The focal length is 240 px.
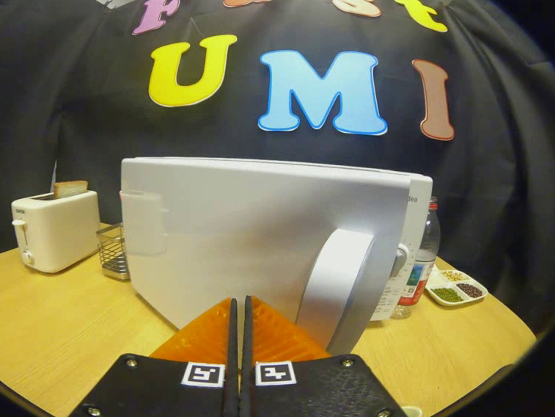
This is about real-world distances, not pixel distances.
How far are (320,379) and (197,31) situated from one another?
97.5 cm

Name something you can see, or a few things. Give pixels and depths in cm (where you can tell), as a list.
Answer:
- clear plastic bottle (423, 254)
- wide curved handle (336, 287)
- pale toaster (56, 230): 31.1 cm
- microwave (416, 225): 25.6 cm
- wooden table (10, 321)
- small wire basket (111, 250)

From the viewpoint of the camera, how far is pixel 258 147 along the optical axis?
619 millimetres

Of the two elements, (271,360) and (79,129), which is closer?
(271,360)

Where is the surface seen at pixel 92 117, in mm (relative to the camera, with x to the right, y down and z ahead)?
(-655, -382, 619)

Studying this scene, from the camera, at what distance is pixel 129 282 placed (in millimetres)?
359

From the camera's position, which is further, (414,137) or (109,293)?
(414,137)

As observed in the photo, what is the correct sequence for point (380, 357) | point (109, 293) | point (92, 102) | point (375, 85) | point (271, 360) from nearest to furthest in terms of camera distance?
1. point (271, 360)
2. point (380, 357)
3. point (109, 293)
4. point (375, 85)
5. point (92, 102)

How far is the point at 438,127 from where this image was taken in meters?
0.562

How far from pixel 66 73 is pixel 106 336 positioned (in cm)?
109.4

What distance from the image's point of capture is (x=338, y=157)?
0.595 meters

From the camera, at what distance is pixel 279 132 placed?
0.604m

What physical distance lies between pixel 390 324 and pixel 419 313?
7.7 cm

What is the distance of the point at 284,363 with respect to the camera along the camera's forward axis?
69mm

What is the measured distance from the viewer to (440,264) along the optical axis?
512 mm

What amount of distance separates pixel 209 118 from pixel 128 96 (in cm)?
33.5

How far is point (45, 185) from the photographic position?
604 mm

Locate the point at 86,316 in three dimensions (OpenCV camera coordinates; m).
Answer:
(-0.267, 0.184, 0.229)
